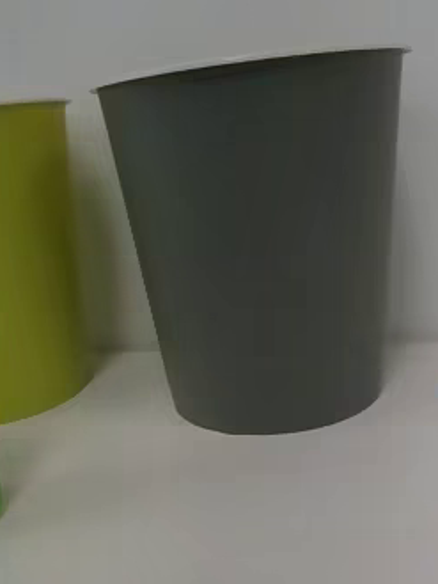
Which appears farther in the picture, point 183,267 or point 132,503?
point 183,267

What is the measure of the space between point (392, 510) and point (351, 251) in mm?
162

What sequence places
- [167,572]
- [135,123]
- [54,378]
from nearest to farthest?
[167,572] < [135,123] < [54,378]

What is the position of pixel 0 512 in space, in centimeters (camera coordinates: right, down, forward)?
(-12.9, 13.0, 39.7)

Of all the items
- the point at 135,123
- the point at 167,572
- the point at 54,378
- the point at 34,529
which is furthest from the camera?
the point at 54,378

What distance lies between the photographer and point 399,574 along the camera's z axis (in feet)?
0.999

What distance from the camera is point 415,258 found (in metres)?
0.594

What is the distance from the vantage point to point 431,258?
0.592m

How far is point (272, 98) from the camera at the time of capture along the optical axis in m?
0.393

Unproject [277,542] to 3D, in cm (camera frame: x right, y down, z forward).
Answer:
(2.9, 12.6, 33.9)

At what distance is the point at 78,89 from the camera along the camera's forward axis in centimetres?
60.9

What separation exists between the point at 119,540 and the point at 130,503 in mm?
38

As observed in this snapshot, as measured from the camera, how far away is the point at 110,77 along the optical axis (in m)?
0.601

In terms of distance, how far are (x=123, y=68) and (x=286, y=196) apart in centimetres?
25.4

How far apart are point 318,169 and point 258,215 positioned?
4.3 cm

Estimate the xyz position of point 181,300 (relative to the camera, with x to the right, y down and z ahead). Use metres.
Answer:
(-0.024, 0.007, 0.455)

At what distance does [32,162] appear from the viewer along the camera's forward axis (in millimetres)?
506

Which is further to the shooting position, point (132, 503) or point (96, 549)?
point (132, 503)

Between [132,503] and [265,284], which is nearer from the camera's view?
[132,503]

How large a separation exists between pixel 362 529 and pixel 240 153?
215 millimetres

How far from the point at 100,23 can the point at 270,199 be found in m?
0.272

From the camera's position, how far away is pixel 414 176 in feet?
1.888

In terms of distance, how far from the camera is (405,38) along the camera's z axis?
0.548 meters
